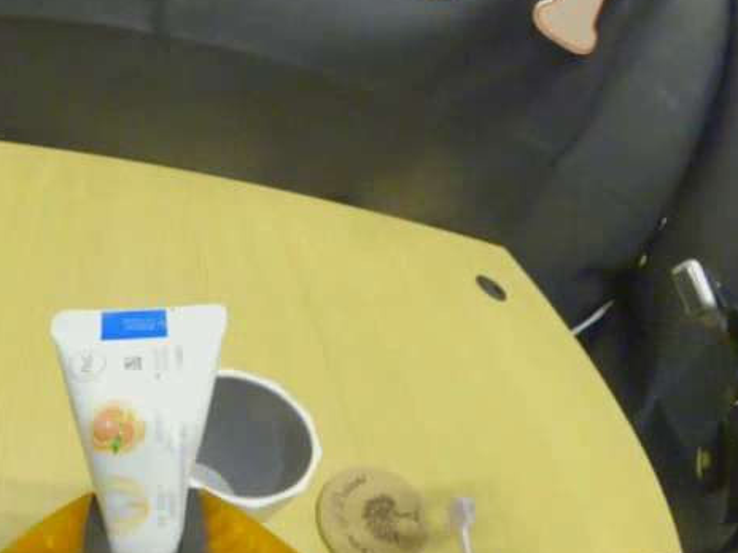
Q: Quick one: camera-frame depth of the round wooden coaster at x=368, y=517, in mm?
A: 361
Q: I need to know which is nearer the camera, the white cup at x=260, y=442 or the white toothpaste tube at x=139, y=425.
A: white toothpaste tube
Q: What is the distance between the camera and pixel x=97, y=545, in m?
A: 0.091
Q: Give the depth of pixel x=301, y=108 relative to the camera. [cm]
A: 68.6
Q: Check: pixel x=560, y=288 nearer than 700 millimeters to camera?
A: no
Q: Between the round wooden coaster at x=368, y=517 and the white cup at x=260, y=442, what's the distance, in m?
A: 0.147
